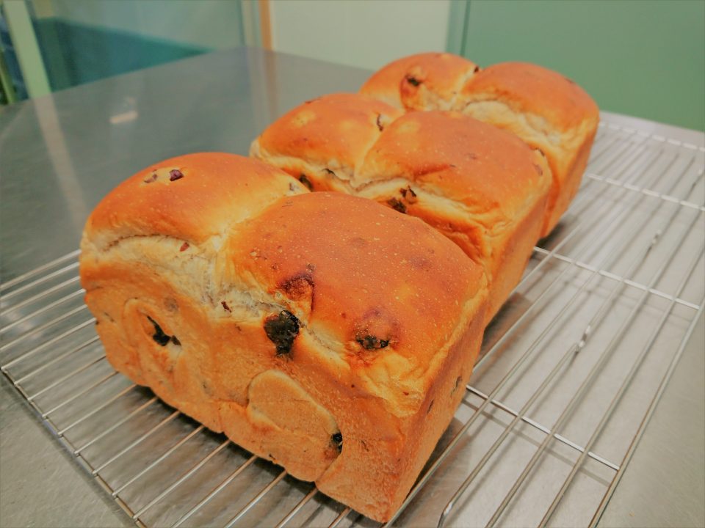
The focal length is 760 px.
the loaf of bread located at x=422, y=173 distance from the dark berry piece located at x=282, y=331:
0.141 metres
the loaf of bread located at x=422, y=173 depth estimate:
0.429 metres
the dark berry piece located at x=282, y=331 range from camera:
0.337 metres
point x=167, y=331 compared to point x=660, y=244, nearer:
point x=167, y=331
